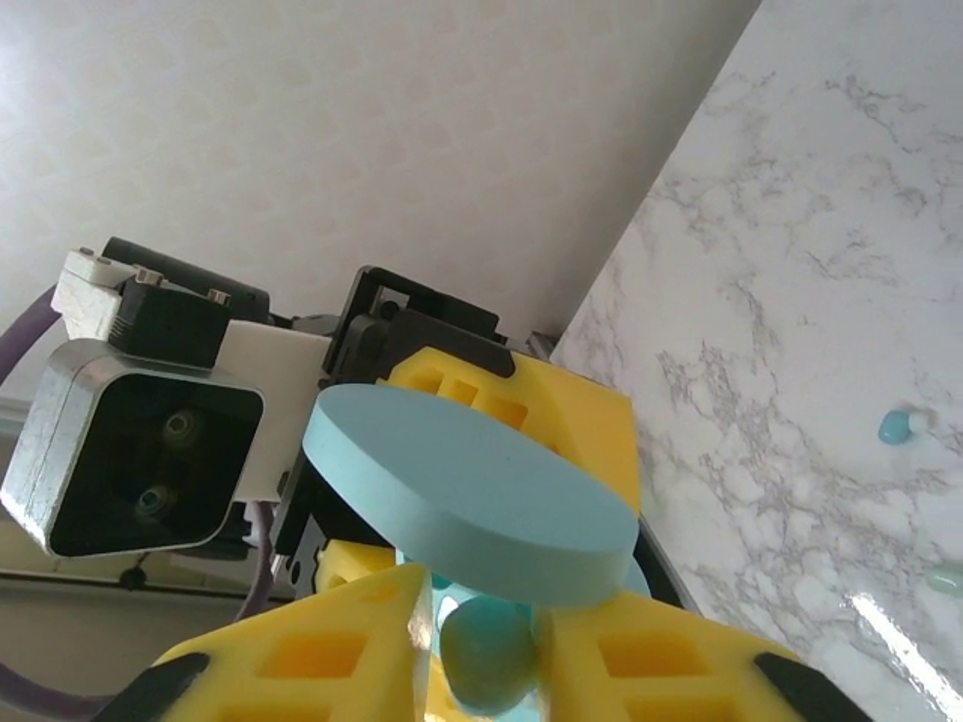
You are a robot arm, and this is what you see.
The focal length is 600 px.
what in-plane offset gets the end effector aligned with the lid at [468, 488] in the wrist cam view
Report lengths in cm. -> 0.2 centimetres left / 2.5 centimetres up
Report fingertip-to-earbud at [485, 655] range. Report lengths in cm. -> about 1.3 centimetres
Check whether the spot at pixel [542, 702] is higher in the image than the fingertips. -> no
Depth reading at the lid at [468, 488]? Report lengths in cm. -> about 7.6 centimetres
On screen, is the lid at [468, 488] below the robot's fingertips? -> no
